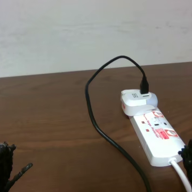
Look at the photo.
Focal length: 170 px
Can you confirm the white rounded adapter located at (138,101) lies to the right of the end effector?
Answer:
Yes
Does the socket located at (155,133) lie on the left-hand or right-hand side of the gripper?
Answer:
Right, as far as I can tell.
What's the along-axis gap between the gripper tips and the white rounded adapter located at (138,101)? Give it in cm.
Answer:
The white rounded adapter located at (138,101) is 23.5 cm ahead.
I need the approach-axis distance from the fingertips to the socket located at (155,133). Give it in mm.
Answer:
179 mm along the approach axis.
